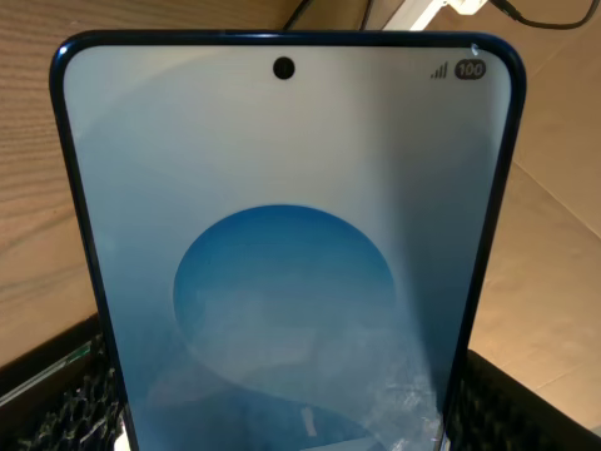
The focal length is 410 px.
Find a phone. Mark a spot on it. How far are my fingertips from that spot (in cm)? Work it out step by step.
Where the fingertips would meet: at (284, 370), depth ~ 9.5 cm
Phone: at (289, 158), depth ~ 6.8 cm
Forward = object depth - fingertip depth = 6.8 - 9.5 = -2.7 cm
Right of the fingertips ~ 0.1 cm
Down from the fingertips ~ -4.5 cm
Distance = sqrt(forward**2 + right**2 + down**2) = sqrt((-2.7)**2 + 0.1**2 + (-4.5)**2) = 5.2 cm
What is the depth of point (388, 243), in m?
0.07
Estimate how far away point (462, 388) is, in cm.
8.5
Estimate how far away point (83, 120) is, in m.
0.07
